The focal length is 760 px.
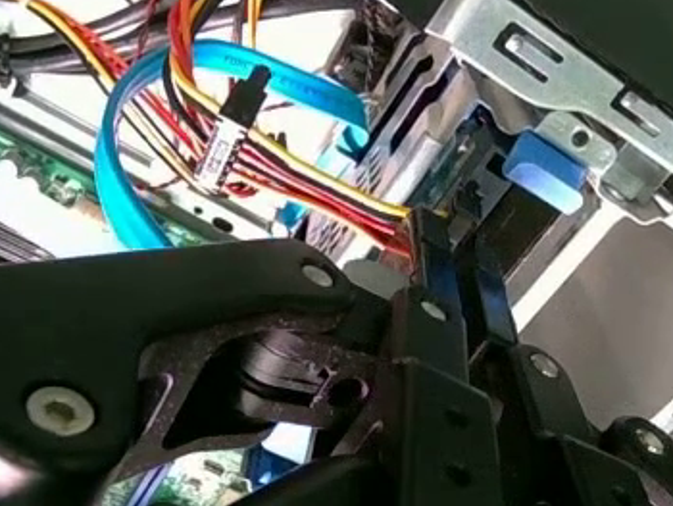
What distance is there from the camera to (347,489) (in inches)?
3.29

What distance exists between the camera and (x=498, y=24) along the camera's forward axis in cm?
12.8

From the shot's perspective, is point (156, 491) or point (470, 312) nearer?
point (470, 312)

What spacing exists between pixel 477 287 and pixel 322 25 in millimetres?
179

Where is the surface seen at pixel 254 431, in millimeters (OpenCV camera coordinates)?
(-12, 27, 114)

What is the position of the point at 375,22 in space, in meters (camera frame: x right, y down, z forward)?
(0.013, -0.075, 0.254)

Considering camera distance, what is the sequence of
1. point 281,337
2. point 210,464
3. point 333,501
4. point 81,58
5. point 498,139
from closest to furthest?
point 333,501 < point 281,337 < point 498,139 < point 81,58 < point 210,464

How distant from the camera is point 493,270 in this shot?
0.146m

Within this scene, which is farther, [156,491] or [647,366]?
[156,491]

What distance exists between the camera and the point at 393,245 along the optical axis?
158mm

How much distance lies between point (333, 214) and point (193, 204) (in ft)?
0.564

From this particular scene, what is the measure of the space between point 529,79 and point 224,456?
0.290 meters

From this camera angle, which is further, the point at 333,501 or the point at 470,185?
the point at 470,185

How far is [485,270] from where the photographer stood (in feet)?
0.474

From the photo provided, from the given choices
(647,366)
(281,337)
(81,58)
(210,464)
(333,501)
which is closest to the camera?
(333,501)

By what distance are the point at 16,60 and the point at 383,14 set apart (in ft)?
0.378

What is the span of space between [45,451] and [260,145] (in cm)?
9.2

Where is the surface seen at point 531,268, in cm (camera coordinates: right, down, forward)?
(4.3, 0.3, 16.7)

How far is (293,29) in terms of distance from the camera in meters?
0.291

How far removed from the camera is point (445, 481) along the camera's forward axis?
3.13 inches

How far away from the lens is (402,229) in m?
0.156

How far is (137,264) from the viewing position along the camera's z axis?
0.097m

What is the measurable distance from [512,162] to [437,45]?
0.254 feet
